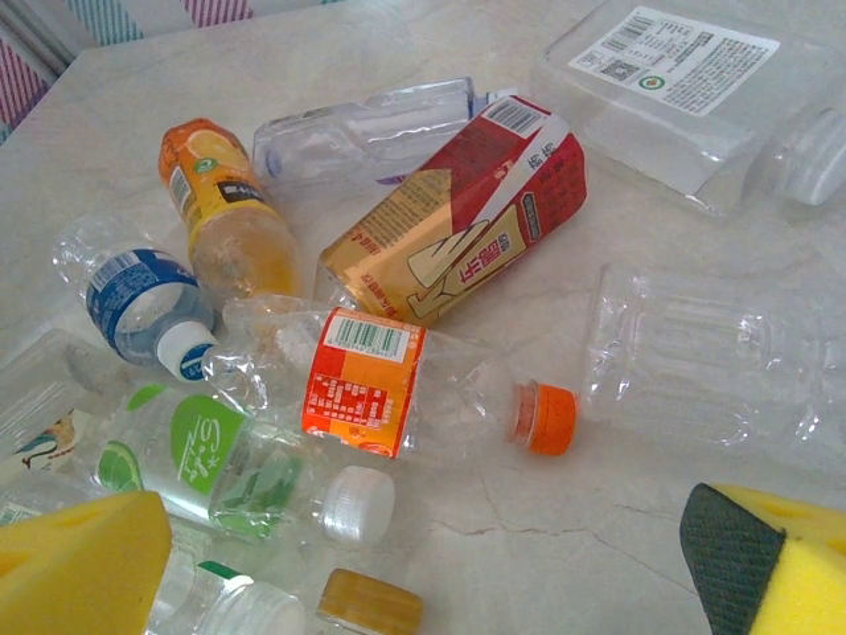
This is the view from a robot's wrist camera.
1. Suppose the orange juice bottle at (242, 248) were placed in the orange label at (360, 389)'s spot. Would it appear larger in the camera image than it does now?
yes
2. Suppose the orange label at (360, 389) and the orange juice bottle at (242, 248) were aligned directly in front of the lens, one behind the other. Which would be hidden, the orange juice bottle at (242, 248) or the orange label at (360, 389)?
the orange juice bottle
